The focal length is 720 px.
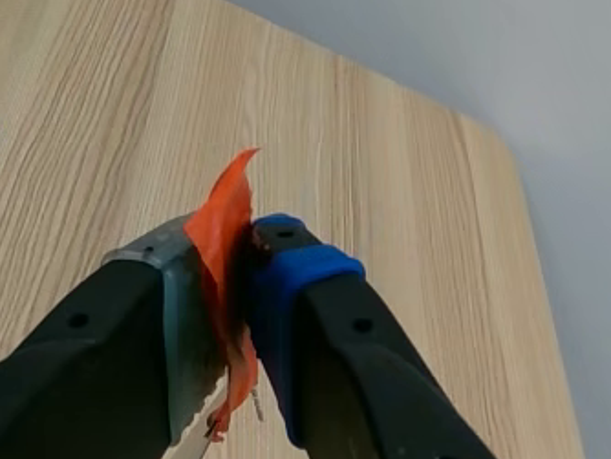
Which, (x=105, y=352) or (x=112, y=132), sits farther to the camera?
(x=112, y=132)

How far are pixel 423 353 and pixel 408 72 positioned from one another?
379 millimetres

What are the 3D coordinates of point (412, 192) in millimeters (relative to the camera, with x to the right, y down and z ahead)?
(97, -33, 650)

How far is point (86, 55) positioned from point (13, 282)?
0.209 meters

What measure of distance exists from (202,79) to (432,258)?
0.804 feet

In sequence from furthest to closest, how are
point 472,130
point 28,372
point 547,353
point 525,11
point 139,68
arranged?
point 472,130
point 525,11
point 547,353
point 139,68
point 28,372

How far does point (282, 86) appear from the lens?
2.110ft

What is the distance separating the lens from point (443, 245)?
0.630m

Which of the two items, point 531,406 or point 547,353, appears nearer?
point 531,406

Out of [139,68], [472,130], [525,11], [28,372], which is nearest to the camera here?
[28,372]

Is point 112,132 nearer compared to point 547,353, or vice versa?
point 112,132

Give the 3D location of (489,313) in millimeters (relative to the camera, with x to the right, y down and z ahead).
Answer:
(157, 72, 610)

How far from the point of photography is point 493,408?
54.9cm

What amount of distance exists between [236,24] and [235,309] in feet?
1.882

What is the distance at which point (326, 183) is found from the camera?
0.599 m

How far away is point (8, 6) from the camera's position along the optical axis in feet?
1.750

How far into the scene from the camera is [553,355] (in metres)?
0.621

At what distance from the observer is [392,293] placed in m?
0.564

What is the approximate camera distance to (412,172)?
666 mm

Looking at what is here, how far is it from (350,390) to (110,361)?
3.0 cm

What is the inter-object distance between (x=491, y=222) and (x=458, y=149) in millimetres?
90

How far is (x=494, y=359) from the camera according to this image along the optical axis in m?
0.582

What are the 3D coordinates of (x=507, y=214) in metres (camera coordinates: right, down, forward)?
(0.200, -0.014, 0.707)
